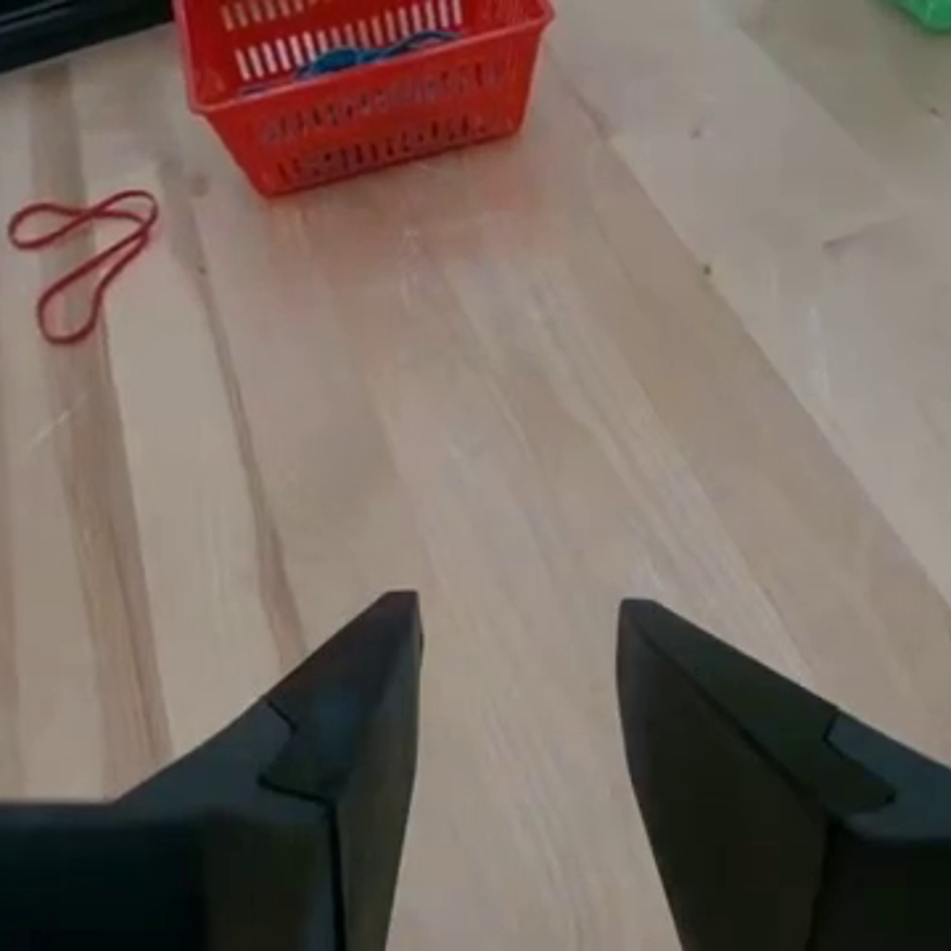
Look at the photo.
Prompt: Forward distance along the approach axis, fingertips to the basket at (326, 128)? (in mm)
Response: 293mm

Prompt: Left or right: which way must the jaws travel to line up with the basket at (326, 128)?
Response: left

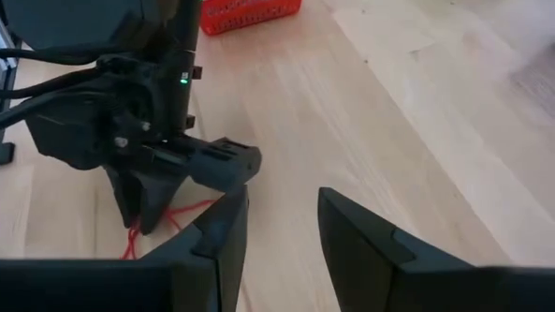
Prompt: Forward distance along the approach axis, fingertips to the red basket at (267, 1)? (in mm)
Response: 299mm

